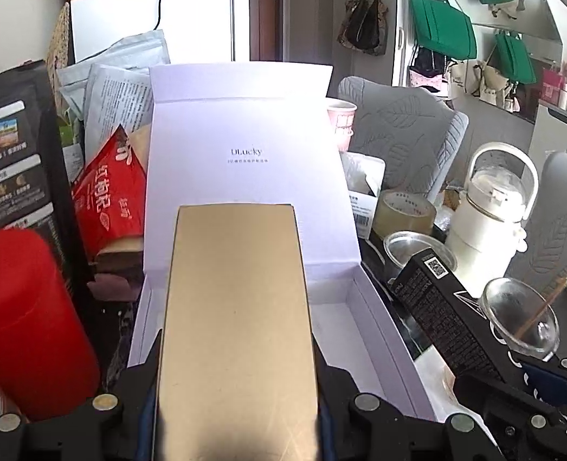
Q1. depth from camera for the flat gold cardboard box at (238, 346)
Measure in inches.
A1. 3.5 inches, roughly.

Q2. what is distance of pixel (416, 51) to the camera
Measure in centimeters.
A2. Roughly 165.2 centimeters.

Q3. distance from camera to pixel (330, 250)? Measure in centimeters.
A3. Somewhere near 34.5 centimeters.

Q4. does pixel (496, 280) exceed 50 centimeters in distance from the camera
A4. nope

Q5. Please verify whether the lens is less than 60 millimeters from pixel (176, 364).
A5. nope

